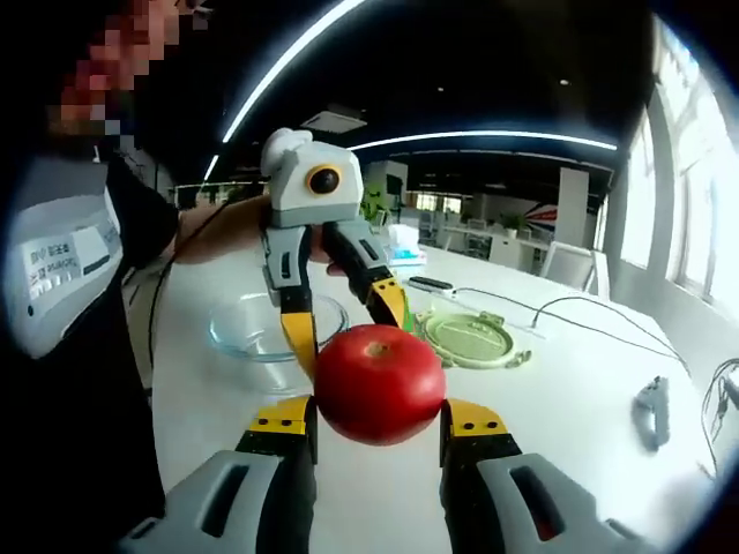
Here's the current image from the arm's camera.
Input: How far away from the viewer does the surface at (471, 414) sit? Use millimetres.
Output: Maybe 85mm.
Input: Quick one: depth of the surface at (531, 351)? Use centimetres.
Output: 32cm.
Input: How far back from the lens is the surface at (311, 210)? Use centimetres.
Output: The camera is 19cm from the surface at (311, 210).
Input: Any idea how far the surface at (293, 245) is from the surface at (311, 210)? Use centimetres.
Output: Straight line: 3cm.
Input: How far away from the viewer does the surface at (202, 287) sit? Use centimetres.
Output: About 47cm from the camera.
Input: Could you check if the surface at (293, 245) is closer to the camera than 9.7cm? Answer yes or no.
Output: no
